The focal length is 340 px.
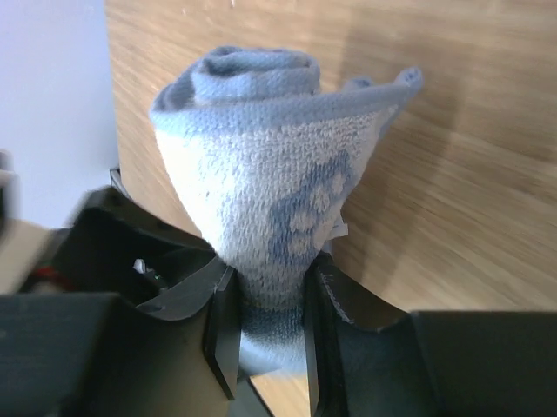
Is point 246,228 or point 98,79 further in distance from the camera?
point 98,79

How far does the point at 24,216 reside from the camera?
0.624m

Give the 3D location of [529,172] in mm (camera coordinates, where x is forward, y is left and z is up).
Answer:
(112, -83, 12)

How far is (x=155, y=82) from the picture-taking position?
1.240 ft

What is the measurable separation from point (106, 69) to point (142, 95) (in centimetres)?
20.5

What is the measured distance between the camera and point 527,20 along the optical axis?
0.105 meters

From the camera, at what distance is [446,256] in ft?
0.465

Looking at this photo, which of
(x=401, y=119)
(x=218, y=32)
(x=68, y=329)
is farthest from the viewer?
(x=218, y=32)

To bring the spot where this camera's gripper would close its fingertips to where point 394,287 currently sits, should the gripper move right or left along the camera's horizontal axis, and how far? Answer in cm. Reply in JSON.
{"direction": "right", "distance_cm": 5.9}

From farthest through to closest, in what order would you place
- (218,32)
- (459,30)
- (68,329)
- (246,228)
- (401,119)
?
(218,32)
(401,119)
(459,30)
(246,228)
(68,329)

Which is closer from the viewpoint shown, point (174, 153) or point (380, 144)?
point (174, 153)

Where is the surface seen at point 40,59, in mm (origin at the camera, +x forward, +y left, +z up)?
(511, 363, 226)

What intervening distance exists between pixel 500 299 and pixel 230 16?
0.232 m

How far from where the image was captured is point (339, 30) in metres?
0.163

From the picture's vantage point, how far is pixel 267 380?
0.988ft

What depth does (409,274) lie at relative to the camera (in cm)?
15.8

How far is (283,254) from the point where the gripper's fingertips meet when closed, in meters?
0.045

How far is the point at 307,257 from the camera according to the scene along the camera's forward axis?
0.357 feet

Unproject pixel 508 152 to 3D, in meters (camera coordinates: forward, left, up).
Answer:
(0.116, -0.079, 0.019)

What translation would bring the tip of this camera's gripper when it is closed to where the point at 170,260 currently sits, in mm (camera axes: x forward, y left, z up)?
(74, 69, -16)

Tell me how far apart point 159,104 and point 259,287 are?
64mm

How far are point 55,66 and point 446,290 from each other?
2.041 feet

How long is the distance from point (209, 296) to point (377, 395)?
0.049 metres

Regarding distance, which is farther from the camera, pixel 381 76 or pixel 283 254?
pixel 381 76

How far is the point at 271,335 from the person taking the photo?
0.390 feet

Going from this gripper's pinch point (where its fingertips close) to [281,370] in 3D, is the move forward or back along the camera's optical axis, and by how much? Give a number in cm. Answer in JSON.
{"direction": "back", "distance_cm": 2.0}

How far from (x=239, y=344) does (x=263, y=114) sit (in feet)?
0.247
